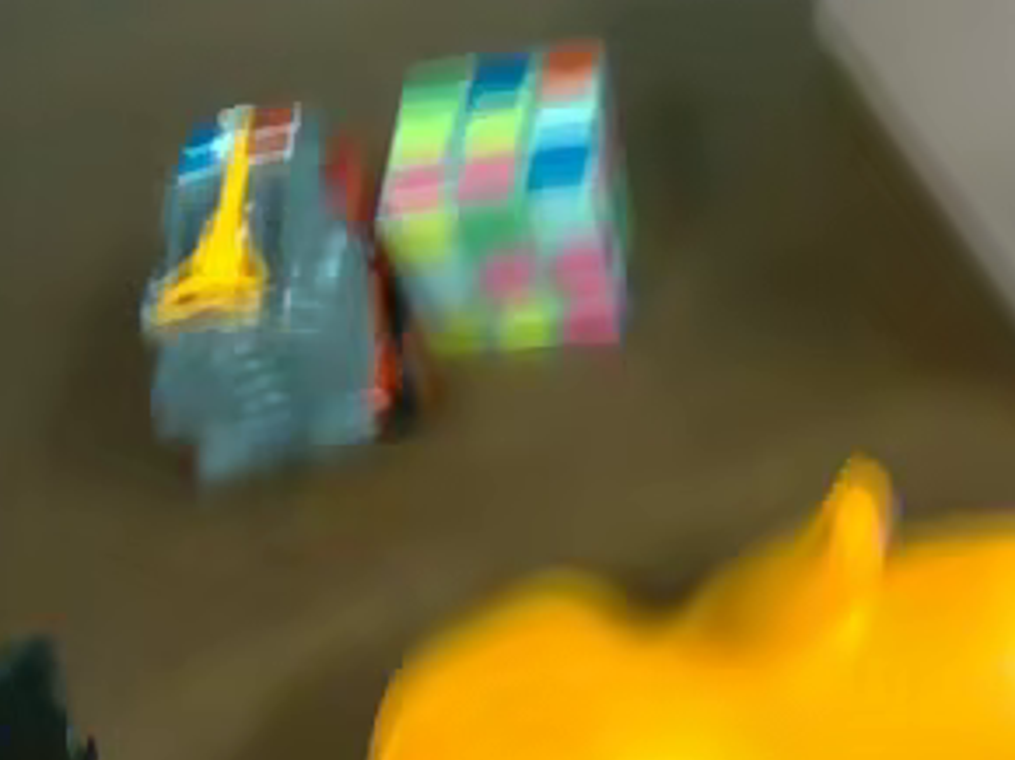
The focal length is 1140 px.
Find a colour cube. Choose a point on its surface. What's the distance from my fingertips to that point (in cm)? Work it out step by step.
Where the fingertips would meet: pixel (619, 697), depth ≈ 9.5 cm
Colour cube: pixel (505, 204), depth ≈ 28.5 cm
Forward = object depth - fingertip depth = 28.5 - 9.5 = 19.0 cm
Right of the fingertips ≈ -3.0 cm
Down from the fingertips ≈ -5.6 cm
Total distance = √(forward² + right² + down²) = √(19.0² + (-3.0)² + (-5.6)²) = 20.0 cm
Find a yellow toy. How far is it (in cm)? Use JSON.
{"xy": [841, 747], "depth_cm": 18.9}
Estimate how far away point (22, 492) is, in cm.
31.8
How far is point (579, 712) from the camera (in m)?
0.20
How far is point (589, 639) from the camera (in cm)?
20.9
